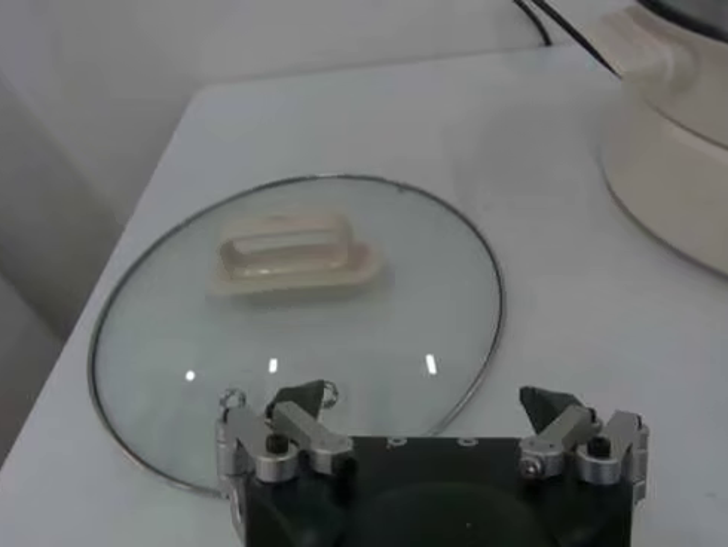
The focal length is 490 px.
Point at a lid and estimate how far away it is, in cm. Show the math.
Location: (384, 327)
Edge pixels: (89, 380), (496, 269)
Size in the image = sqrt((496 - 89)^2 + (380 - 269)^2) = 422 px
Real size ≈ 28.1 cm
Distance from the camera = focal length * real size / size in the image = 490 * 28.1 / 422 = 32.6 cm
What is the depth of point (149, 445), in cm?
27.6
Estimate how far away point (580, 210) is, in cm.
39.5
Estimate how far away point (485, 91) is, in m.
0.544
